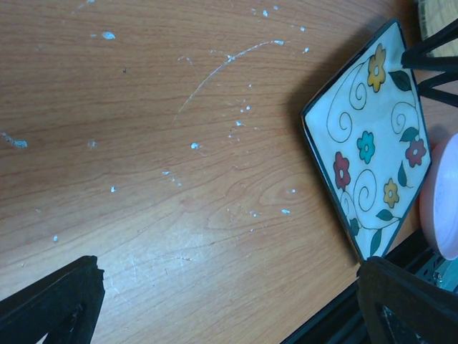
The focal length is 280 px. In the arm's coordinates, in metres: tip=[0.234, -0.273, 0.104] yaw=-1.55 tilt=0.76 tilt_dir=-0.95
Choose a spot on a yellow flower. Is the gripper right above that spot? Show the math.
Yellow flower: pixel (376, 78)
Spot straight below the gripper: (136, 228)
Gap right in the image ≈ 0.259 m
Gap up in the image ≈ 0.130 m
Image right, in the arm's axes = (cos(yaw), sin(yaw)) = (cos(-1.55), sin(-1.55)) = (0.021, -1.000)
Image up, in the arm's axes = (-sin(yaw), cos(yaw)) = (1.000, 0.021)
Move = gap right * image right + gap up * image up = 0.259 * (0.021, -1.000) + 0.130 * (1.000, 0.021) = (0.135, -0.256) m
New position = tip + move = (0.234, -0.273) + (0.135, -0.256) = (0.369, -0.529) m
Distance to move = sqrt(0.135^2 + (-0.256)^2) = 0.289 m
Lined up (within 0.02 m)? 0.289 >= 0.02, so no
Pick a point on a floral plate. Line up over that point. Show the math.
Floral plate: pixel (365, 128)
Spot straight below the gripper: (136, 228)
Gap right in the image ≈ 0.241 m
Gap up in the image ≈ 0.074 m
Image right, in the arm's axes = (cos(yaw), sin(yaw)) = (cos(-1.55), sin(-1.55)) = (0.021, -1.000)
Image up, in the arm's axes = (-sin(yaw), cos(yaw)) = (1.000, 0.021)
Move = gap right * image right + gap up * image up = 0.241 * (0.021, -1.000) + 0.074 * (1.000, 0.021) = (0.079, -0.239) m
New position = tip + move = (0.234, -0.273) + (0.079, -0.239) = (0.313, -0.512) m
Distance to move = sqrt(0.079^2 + (-0.239)^2) = 0.252 m
Lined up already (within 0.02 m)? 0.252 >= 0.02, so no
